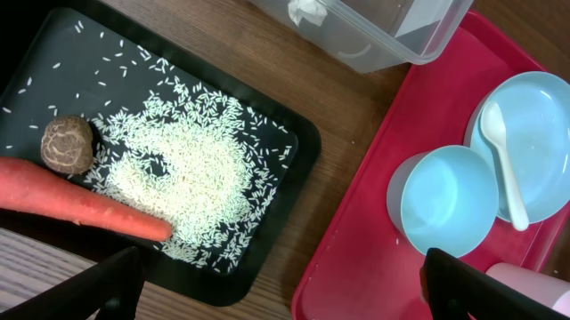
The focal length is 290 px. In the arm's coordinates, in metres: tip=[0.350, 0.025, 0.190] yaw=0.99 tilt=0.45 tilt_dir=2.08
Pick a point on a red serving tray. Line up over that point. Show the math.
Red serving tray: pixel (359, 284)
Going straight down, the gripper lands at: (240, 183)
Offset right in the image ~ 0.136 m
Offset up in the image ~ -0.120 m
Image right, in the arm's axes = (cos(yaw), sin(yaw)) = (cos(0.99), sin(0.99)) = (0.549, 0.836)
Image up, in the arm's axes = (-sin(yaw), cos(yaw)) = (-0.836, 0.549)
Move = offset right * image right + offset up * image up = 0.136 * (0.549, 0.836) + (-0.120) * (-0.836, 0.549) = (0.175, 0.048) m
New position = tip + move = (0.350, 0.025) + (0.175, 0.048) = (0.525, 0.073) m
Length of the move = sqrt(0.175**2 + 0.048**2) = 0.181 m
Lined up before moving (within 0.02 m)? 0.181 >= 0.02, so no
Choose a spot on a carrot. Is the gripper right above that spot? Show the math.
Carrot: pixel (36, 192)
Going straight down, the gripper lands at: (240, 183)
Offset right in the image ~ -0.159 m
Offset up in the image ~ 0.000 m
Image right, in the arm's axes = (cos(yaw), sin(yaw)) = (cos(0.99), sin(0.99)) = (0.549, 0.836)
Image up, in the arm's axes = (-sin(yaw), cos(yaw)) = (-0.836, 0.549)
Move = offset right * image right + offset up * image up = -0.159 * (0.549, 0.836) + 0.000 * (-0.836, 0.549) = (-0.087, -0.133) m
New position = tip + move = (0.350, 0.025) + (-0.087, -0.133) = (0.263, -0.108) m
Length of the move = sqrt((-0.087)**2 + (-0.133)**2) = 0.159 m
Lined up (within 0.02 m)? 0.159 >= 0.02, so no
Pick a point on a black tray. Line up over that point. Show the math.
Black tray: pixel (218, 289)
Going straight down, the gripper lands at: (240, 183)
Offset right in the image ~ -0.022 m
Offset up in the image ~ -0.104 m
Image right, in the arm's axes = (cos(yaw), sin(yaw)) = (cos(0.99), sin(0.99)) = (0.549, 0.836)
Image up, in the arm's axes = (-sin(yaw), cos(yaw)) = (-0.836, 0.549)
Move = offset right * image right + offset up * image up = -0.022 * (0.549, 0.836) + (-0.104) * (-0.836, 0.549) = (0.075, -0.075) m
New position = tip + move = (0.350, 0.025) + (0.075, -0.075) = (0.425, -0.050) m
Length of the move = sqrt(0.075**2 + (-0.075)**2) = 0.106 m
Lined up before moving (within 0.02 m)? 0.106 >= 0.02, so no
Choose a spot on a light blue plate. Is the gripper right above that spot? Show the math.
Light blue plate: pixel (531, 96)
Going straight down, the gripper lands at: (240, 183)
Offset right in the image ~ 0.363 m
Offset up in the image ~ 0.105 m
Image right, in the arm's axes = (cos(yaw), sin(yaw)) = (cos(0.99), sin(0.99)) = (0.549, 0.836)
Image up, in the arm's axes = (-sin(yaw), cos(yaw)) = (-0.836, 0.549)
Move = offset right * image right + offset up * image up = 0.363 * (0.549, 0.836) + 0.105 * (-0.836, 0.549) = (0.112, 0.361) m
New position = tip + move = (0.350, 0.025) + (0.112, 0.361) = (0.462, 0.386) m
Length of the move = sqrt(0.112**2 + 0.361**2) = 0.378 m
Lined up (within 0.02 m)? 0.378 >= 0.02, so no
